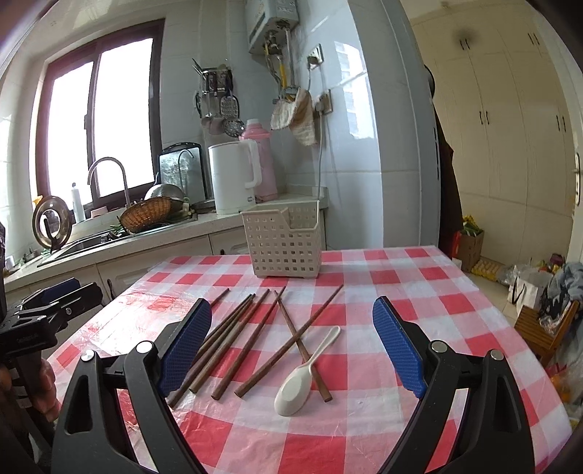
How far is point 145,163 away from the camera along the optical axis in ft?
3.624

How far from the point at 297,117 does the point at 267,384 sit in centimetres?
82.2

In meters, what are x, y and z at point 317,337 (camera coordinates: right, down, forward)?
(0.034, 0.132, 0.290)

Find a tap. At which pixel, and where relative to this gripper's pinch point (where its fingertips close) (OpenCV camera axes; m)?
(125, 183), offset (-0.843, -0.324, 0.749)

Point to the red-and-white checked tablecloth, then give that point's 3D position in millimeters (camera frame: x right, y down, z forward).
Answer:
(401, 284), at (204, 82, 383)

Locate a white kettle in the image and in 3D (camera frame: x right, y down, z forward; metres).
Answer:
[233, 175], at (-0.199, -0.221, 0.719)

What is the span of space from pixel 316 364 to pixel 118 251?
2.275ft

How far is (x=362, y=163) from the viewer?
24.49 inches

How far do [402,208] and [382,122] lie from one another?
0.267 meters

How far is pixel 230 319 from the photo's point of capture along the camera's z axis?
340 millimetres

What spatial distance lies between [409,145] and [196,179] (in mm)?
1019

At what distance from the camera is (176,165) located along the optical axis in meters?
1.061

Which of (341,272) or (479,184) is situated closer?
(341,272)

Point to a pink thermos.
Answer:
(264, 160)

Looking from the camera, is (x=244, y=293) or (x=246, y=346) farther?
(x=244, y=293)

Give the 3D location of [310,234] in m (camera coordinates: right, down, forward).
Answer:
(0.033, -0.012, 0.421)

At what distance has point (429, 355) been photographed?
0.066 m

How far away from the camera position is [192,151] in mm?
1081

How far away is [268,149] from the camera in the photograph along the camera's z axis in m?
0.895

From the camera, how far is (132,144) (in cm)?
104.3

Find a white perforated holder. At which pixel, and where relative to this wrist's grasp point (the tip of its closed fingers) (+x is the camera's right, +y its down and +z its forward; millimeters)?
(286, 246), offset (-13, -26, 312)

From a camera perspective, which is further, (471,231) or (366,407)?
(471,231)
